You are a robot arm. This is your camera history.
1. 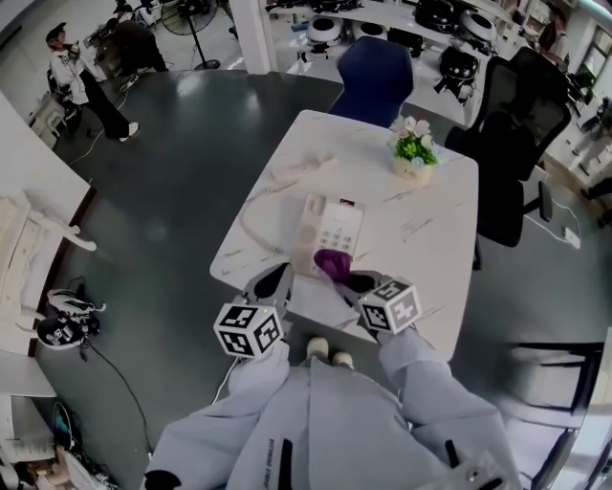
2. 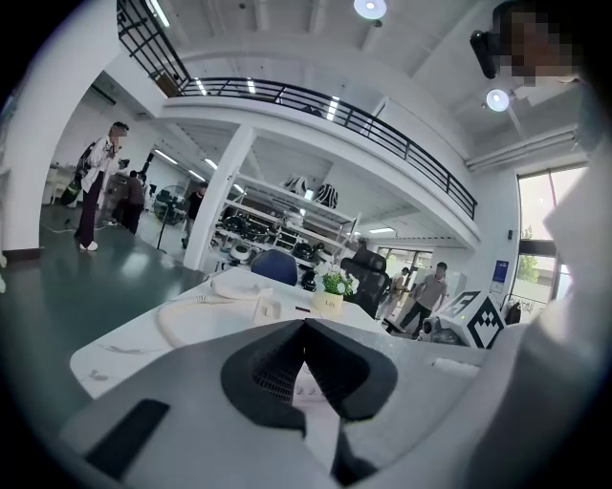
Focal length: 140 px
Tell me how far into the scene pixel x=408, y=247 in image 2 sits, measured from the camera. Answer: It's about 3.96 metres away.
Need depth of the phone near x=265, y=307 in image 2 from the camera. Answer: Depth: 0.30 metres.
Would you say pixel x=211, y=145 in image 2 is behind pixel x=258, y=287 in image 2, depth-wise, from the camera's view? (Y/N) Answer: Y
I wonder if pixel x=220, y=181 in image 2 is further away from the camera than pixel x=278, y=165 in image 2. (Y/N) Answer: N
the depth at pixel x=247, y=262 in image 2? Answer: It's 2.13 metres away.
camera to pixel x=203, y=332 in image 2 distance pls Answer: Close to 0.22 metres.
